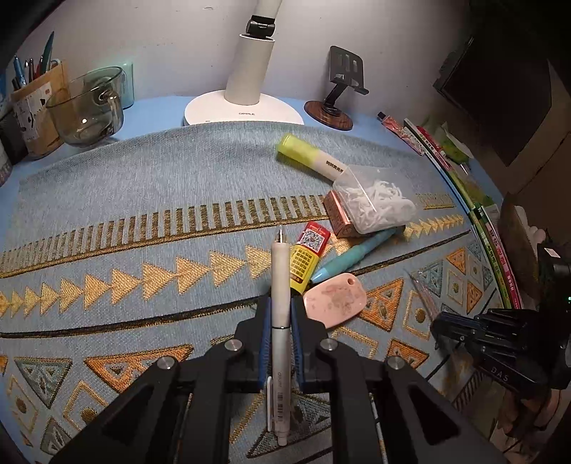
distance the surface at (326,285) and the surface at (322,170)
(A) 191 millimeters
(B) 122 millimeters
B

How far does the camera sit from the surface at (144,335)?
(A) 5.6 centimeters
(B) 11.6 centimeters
B

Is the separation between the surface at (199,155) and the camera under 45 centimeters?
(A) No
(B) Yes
B

